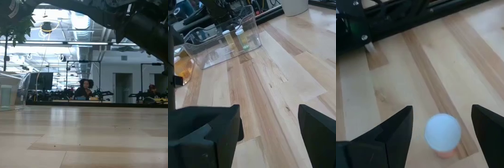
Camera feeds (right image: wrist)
To pick up the round white cap @ [443, 134], how wide is it across?
Answer:
0.025 m
What's the z-distance of the round white cap @ [443, 134] from the camera?
Answer:
0.104 m
